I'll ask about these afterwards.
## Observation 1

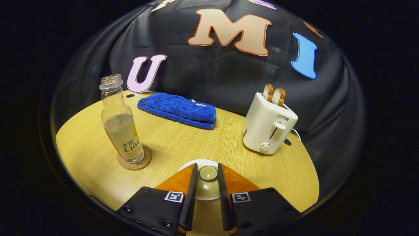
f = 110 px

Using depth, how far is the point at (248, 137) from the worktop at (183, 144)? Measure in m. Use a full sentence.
The worktop at (183, 144) lies at a distance from the point at (248, 137) of about 0.193 meters.
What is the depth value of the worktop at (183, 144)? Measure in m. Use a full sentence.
As far as I can tell, the worktop at (183, 144) is 0.283 meters from the camera.
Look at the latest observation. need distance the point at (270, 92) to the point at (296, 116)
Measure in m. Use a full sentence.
The distance from the point at (270, 92) to the point at (296, 116) is 0.120 meters.
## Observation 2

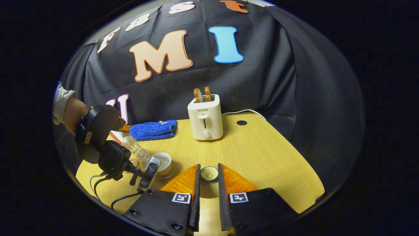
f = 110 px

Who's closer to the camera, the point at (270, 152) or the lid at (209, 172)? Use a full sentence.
In the comparison between the point at (270, 152) and the lid at (209, 172), the closer to the camera is the lid at (209, 172).
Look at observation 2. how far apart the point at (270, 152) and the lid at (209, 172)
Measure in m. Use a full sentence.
The segment joining the point at (270, 152) and the lid at (209, 172) has a length of 0.273 meters.
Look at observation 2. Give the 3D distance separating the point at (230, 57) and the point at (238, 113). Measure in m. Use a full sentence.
The point at (230, 57) and the point at (238, 113) are 0.405 meters apart.
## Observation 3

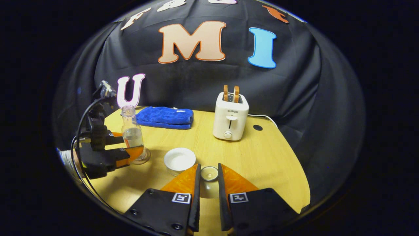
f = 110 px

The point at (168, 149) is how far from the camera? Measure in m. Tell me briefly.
The point at (168, 149) is at a depth of 0.361 meters.
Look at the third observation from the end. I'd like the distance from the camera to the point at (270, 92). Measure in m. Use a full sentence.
The z-distance from the camera to the point at (270, 92) is 0.288 meters.
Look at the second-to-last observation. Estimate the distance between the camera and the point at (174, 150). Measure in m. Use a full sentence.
The estimated depth of the point at (174, 150) from the camera is 0.390 meters.
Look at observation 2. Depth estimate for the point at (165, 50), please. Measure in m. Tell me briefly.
The point at (165, 50) sits 0.443 meters from the camera.
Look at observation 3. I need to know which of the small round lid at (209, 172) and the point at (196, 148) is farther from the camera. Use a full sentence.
Of the small round lid at (209, 172) and the point at (196, 148), the more remote from the camera is the point at (196, 148).
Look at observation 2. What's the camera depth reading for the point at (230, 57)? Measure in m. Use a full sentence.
The distance between the lens and the point at (230, 57) is 0.473 meters.
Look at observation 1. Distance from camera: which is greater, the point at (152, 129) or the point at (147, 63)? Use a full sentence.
In terms of distance to the camera, between the point at (152, 129) and the point at (147, 63) the larger belongs to the point at (147, 63).
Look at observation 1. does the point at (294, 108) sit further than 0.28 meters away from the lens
Yes
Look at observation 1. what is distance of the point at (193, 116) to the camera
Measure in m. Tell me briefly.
The camera depth at the point at (193, 116) is 0.371 meters.
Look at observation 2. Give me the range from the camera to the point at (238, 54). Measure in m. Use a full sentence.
The range from the camera to the point at (238, 54) is 0.459 meters.
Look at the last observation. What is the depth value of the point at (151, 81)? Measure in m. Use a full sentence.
The range from the camera to the point at (151, 81) is 0.586 meters.
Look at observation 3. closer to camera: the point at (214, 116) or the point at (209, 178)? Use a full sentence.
In the depth comparison of the point at (214, 116) and the point at (209, 178), the closer one is the point at (209, 178).
